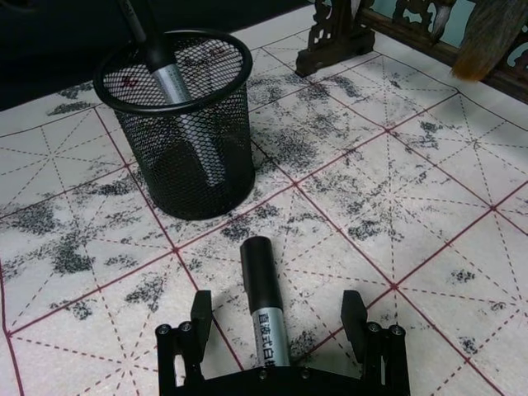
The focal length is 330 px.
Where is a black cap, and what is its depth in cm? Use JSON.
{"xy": [261, 282], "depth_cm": 18.4}
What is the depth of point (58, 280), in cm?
20.4
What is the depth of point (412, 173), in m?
0.250
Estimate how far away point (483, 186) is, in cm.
24.0
